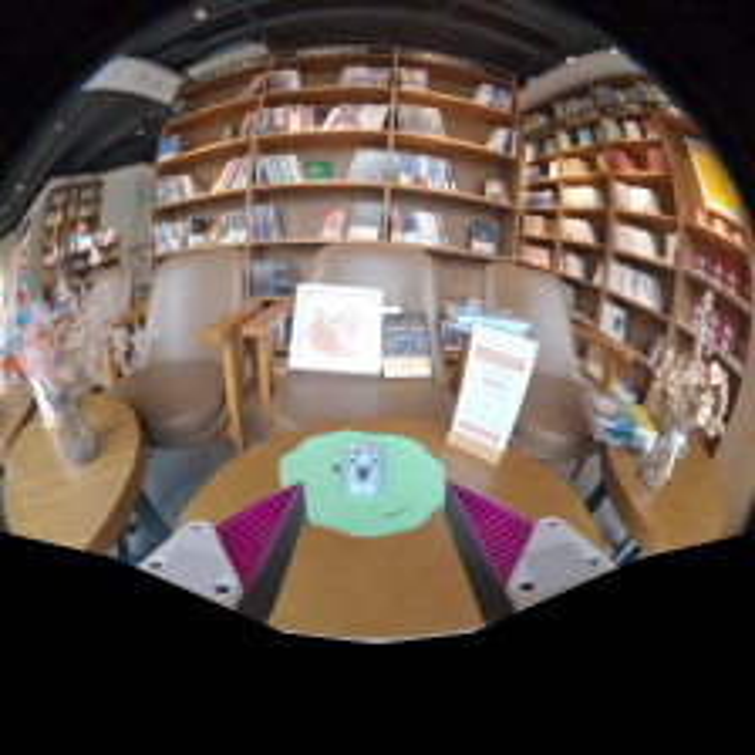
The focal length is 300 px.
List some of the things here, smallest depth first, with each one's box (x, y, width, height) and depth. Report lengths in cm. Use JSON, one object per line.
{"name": "green placemat", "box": [280, 431, 165, 105], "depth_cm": 42.3}
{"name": "white sign with stand", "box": [445, 324, 94, 141], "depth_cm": 42.7}
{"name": "brown leather chair", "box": [482, 263, 152, 199], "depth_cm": 77.1}
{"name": "brown leather chair", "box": [104, 249, 159, 203], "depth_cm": 77.5}
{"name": "white framed picture", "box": [290, 283, 94, 91], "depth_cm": 95.0}
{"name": "brown leather chair", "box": [243, 243, 212, 195], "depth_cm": 101.7}
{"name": "stack of books", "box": [256, 155, 47, 30], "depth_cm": 144.6}
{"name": "stack of books", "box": [347, 148, 41, 34], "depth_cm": 147.2}
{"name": "stack of books", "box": [391, 152, 64, 40], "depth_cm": 149.9}
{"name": "stack of books", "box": [249, 206, 34, 33], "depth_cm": 161.4}
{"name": "stack of books", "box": [391, 206, 57, 40], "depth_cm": 169.9}

